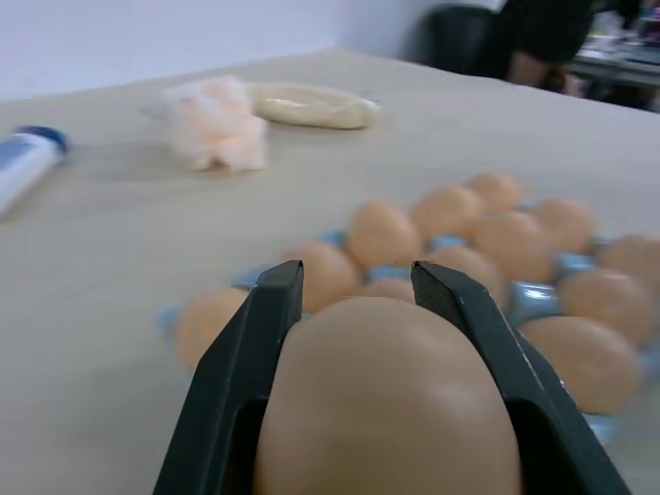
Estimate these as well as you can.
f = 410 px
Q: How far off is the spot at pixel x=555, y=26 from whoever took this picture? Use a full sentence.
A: Seen from the camera, the spot at pixel x=555, y=26 lies at a depth of 868 mm.
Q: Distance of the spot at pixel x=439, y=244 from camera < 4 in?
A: nope
